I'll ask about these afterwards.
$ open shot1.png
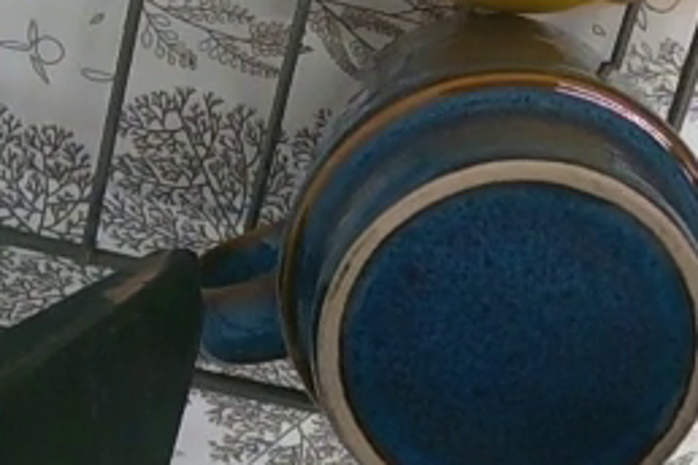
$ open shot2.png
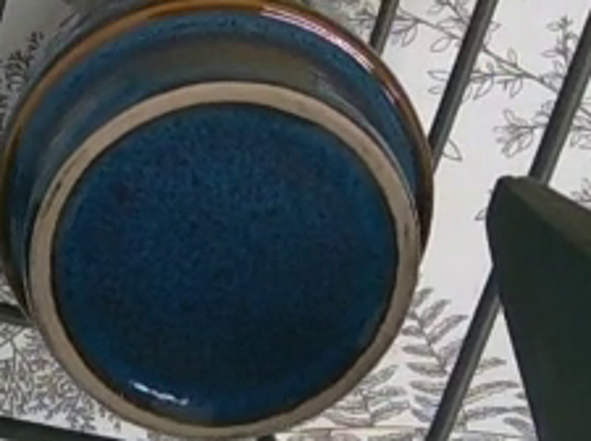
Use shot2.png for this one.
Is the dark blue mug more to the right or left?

left

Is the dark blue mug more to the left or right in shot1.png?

right

